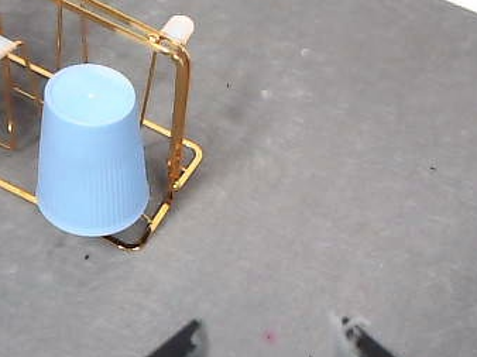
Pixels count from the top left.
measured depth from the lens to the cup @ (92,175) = 16.8 inches
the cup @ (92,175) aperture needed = 2.6 inches
